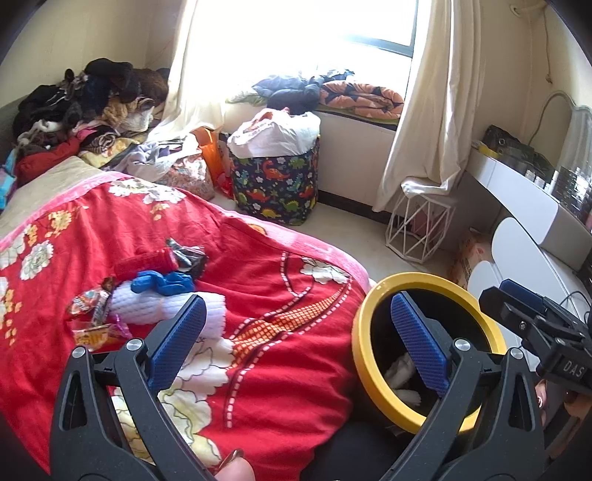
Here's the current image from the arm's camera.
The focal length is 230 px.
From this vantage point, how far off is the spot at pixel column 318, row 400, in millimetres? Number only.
194
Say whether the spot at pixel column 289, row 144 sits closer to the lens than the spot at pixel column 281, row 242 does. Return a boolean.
False
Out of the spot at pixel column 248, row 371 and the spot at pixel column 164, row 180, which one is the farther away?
spot at pixel column 164, row 180
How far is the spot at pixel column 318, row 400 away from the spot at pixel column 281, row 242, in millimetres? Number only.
259
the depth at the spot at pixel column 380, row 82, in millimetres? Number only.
1155
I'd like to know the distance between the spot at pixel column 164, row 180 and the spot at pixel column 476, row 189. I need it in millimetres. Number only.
1864
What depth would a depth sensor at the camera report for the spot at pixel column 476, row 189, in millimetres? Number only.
1059
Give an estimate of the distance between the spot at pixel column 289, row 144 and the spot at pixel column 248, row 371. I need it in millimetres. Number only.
1039
